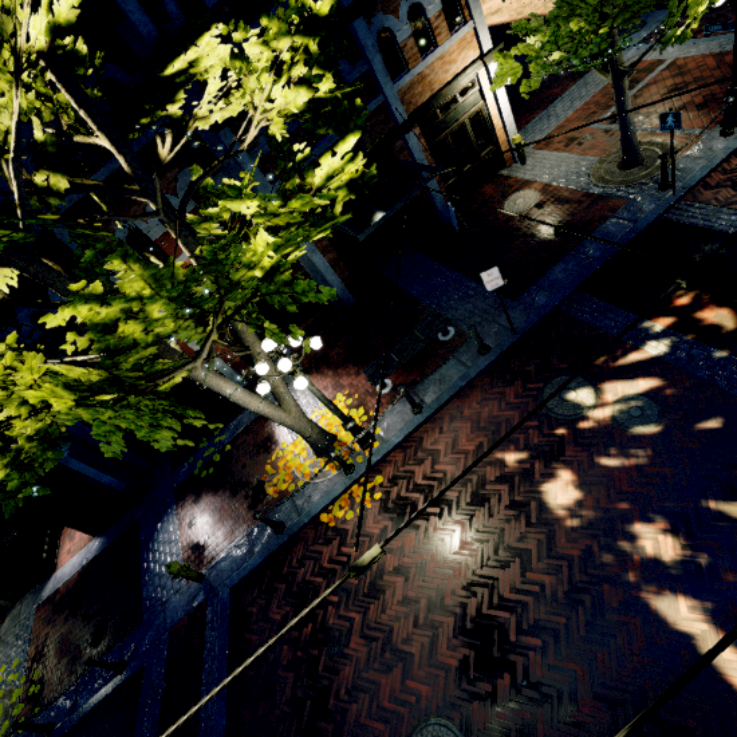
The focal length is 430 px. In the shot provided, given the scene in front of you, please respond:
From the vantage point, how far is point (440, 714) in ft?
21.1

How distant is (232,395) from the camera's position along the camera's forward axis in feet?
26.8

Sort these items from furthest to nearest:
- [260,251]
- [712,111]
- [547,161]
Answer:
[547,161] → [712,111] → [260,251]

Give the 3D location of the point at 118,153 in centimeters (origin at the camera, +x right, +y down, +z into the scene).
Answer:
(-370, -318, 606)

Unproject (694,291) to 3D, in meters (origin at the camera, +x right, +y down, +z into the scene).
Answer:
(6.17, -1.48, 8.29)

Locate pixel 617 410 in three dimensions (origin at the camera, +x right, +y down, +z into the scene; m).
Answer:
(4.33, 0.72, 7.70)

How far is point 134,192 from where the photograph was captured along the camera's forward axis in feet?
20.8

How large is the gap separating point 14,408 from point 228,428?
25.4 feet

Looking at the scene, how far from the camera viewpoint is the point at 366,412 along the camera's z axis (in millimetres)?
10394

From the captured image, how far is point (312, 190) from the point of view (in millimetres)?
5843

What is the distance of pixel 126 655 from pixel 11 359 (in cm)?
847

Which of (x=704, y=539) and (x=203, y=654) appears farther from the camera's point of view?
(x=203, y=654)

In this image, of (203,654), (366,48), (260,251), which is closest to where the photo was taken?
(260,251)

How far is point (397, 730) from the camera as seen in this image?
6.57m

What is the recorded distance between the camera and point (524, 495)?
25.1 ft

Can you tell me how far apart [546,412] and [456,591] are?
3584 millimetres

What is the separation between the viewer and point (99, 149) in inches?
362

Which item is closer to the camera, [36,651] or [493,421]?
[493,421]

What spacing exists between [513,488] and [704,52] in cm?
1393

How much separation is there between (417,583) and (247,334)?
5405mm

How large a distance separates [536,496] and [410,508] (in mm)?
2339

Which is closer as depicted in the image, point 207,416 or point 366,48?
point 366,48

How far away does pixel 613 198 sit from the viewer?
10.6 metres
